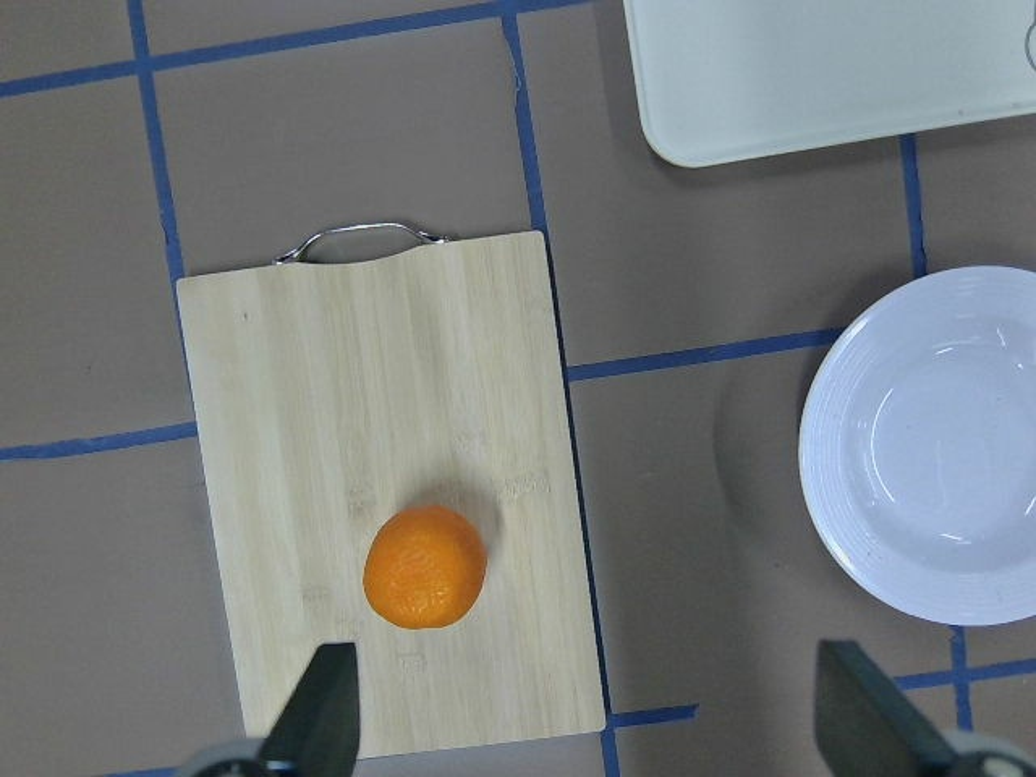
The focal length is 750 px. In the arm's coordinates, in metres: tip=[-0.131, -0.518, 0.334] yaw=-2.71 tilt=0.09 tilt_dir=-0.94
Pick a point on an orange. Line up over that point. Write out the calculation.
Orange: at (424, 565)
Where the gripper would land: (555, 467)
Error right in the picture ≈ -0.076 m
Error up in the picture ≈ -0.045 m
Picture right, in the arm's axes = (cos(yaw), sin(yaw)) = (cos(-2.71), sin(-2.71)) = (-0.908, -0.418)
Picture up, in the arm's axes = (-sin(yaw), cos(yaw)) = (0.418, -0.908)
Move = error right · picture right + error up · picture up = -0.076 · (-0.908, -0.418) + (-0.045) · (0.418, -0.908) = (0.050, 0.073) m
Target = tip + move = (-0.131, -0.518) + (0.050, 0.073) = (-0.081, -0.445) m
Distance to move = √(0.050² + 0.073²) = 0.088 m
Already lined up (within 0.02 m)? 0.088 ≥ 0.02, so no
